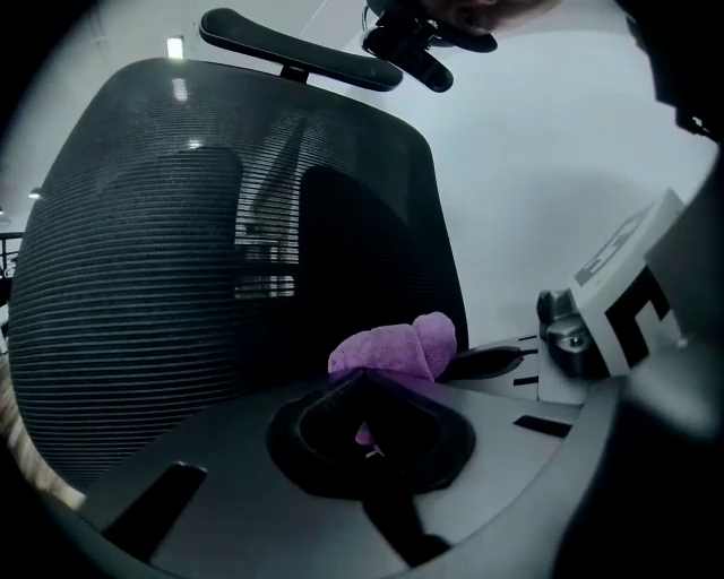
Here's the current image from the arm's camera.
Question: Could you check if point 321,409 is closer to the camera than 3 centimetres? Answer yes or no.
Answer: No.

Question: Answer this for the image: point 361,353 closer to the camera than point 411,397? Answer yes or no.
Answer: No.

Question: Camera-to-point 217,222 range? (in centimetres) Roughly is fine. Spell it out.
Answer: Nine centimetres.

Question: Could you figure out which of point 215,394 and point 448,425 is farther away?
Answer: Point 215,394.

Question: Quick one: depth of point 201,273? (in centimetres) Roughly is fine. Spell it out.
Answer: Eight centimetres.

